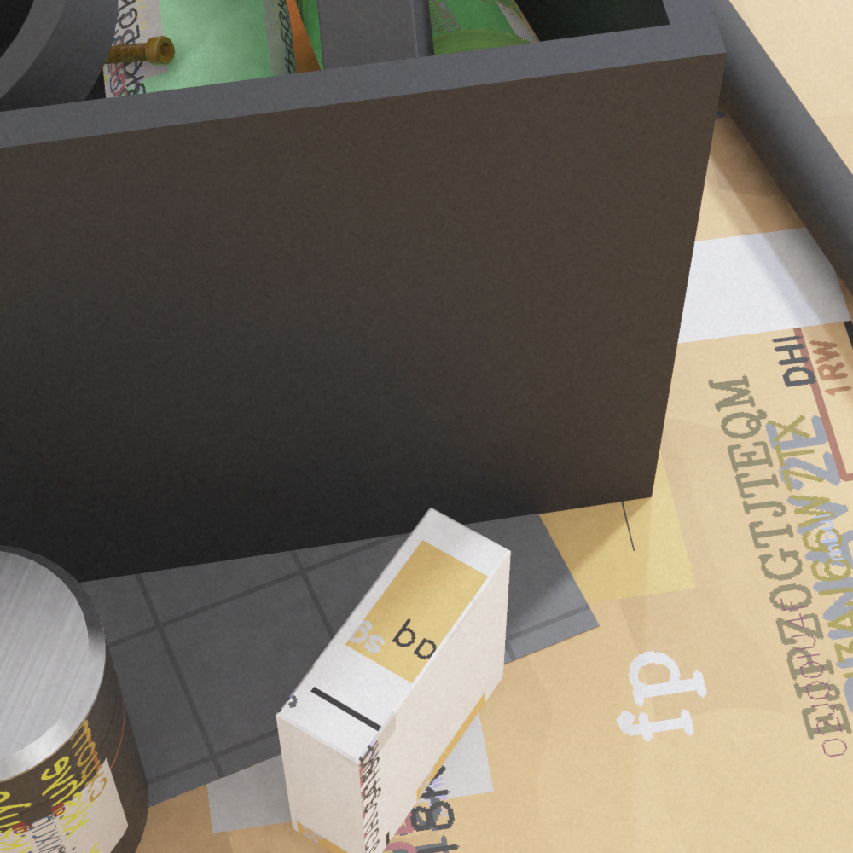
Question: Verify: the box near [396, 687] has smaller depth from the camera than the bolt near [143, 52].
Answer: Yes.

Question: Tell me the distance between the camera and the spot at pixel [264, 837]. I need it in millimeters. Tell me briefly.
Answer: Around 648 millimetres.

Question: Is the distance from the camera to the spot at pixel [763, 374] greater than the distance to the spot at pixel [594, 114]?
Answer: Yes.

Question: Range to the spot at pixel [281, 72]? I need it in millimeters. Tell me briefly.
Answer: Close to 695 millimetres.

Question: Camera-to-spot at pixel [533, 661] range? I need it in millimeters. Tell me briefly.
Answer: 681 millimetres.

